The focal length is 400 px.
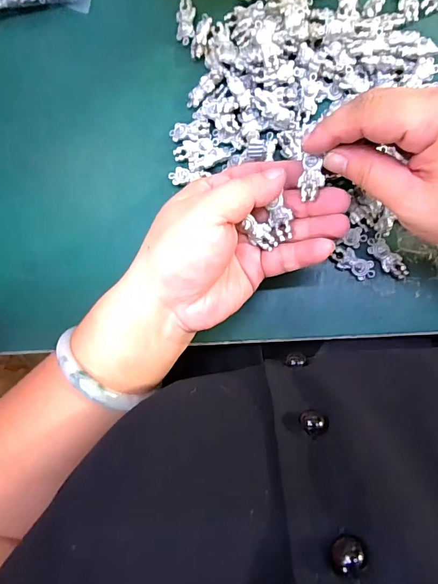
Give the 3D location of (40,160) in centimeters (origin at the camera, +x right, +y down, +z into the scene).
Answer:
(-14.0, -10.3, 31.6)

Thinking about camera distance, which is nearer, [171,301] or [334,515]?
[334,515]

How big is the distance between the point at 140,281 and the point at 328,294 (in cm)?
13.7

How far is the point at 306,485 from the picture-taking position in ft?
0.450

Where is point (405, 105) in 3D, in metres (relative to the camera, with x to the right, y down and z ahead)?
(0.084, -0.084, 0.180)

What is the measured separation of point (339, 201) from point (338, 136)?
0.117 feet

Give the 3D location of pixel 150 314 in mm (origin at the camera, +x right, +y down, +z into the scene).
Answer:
(-37, 12, 216)

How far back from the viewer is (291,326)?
0.284 meters

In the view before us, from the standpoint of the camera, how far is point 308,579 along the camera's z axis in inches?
4.45

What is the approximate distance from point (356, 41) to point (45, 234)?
262 mm

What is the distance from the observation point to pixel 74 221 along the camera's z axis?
12.32 inches

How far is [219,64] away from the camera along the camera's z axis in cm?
29.1

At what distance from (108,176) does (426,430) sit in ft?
0.881

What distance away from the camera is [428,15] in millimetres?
279

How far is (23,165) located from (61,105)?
5.6 cm

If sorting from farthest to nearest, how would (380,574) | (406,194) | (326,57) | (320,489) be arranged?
(326,57) > (406,194) > (320,489) > (380,574)

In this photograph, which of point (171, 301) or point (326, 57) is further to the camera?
point (326, 57)

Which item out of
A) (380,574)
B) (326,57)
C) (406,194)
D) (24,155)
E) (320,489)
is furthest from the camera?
(24,155)

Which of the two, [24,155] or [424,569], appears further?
[24,155]

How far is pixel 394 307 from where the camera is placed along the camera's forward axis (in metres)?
0.276

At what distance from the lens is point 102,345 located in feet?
0.732

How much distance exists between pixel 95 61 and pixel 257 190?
0.202 metres

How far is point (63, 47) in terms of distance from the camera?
321mm
